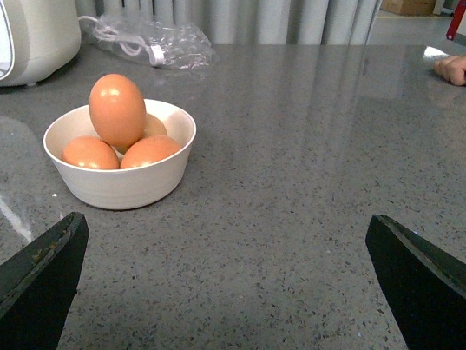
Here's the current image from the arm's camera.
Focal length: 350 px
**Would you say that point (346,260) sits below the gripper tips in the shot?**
Yes.

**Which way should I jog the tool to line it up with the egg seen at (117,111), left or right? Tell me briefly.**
Going by the photo, left.

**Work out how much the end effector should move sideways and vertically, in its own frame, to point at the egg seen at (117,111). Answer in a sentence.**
Go 6.2 cm to the left and 3.5 cm down.

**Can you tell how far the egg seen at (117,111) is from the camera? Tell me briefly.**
Close to 25.2 cm.

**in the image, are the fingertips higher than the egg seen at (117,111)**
No.

